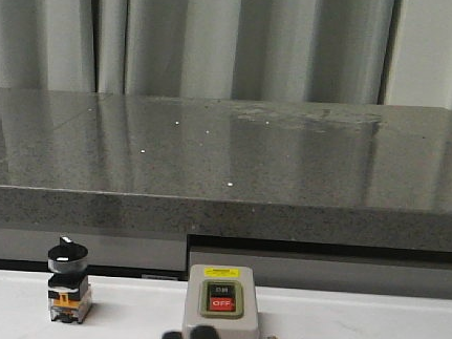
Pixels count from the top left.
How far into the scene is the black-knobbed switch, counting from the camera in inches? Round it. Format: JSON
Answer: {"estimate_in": 18}
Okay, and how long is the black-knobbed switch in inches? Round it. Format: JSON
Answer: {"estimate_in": 3}
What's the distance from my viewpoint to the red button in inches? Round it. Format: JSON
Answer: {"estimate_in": 16}
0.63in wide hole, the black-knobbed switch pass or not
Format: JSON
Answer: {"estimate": false}
